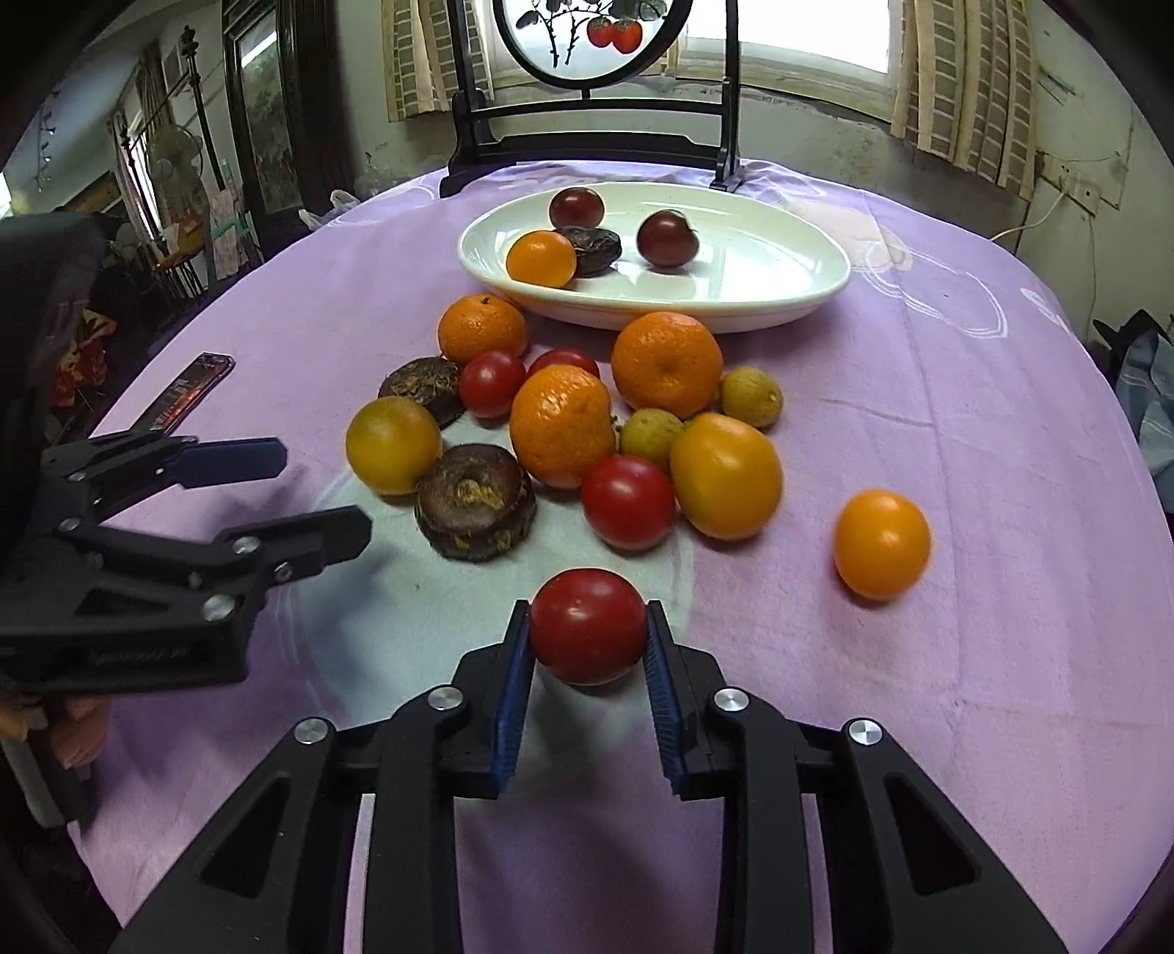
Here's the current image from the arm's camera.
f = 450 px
Can you tell me which is farther away, the dark red fruit at [666, 240] or the dark brown fruit at [475, 501]? The dark red fruit.
Measured side to side, is the dark brown fruit at [475, 501] larger than 4 inches? Answer yes or no. No.
Which is farther out, the small orange fruit at [666, 359] or the white plate? The white plate.
